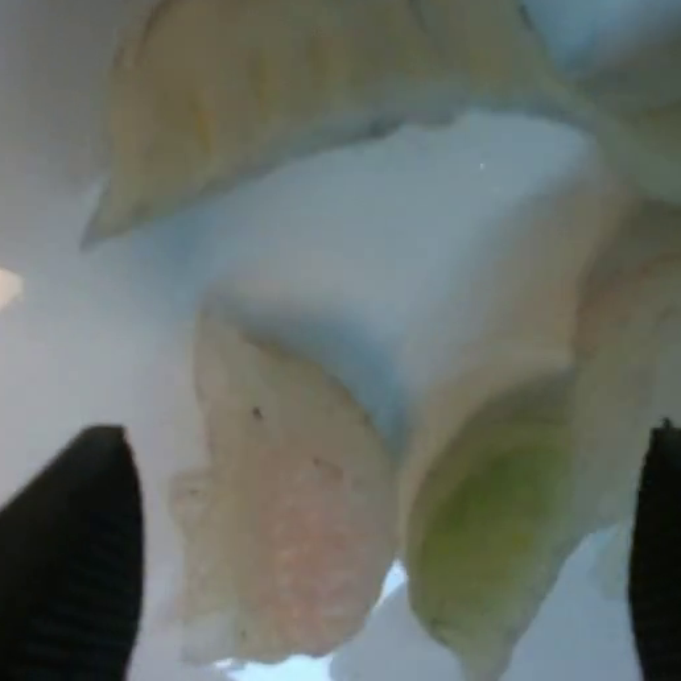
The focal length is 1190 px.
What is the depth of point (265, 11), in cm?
10.8
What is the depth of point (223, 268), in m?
0.127
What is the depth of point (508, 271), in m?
0.134
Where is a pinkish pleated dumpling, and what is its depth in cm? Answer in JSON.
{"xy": [285, 524], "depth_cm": 14.0}
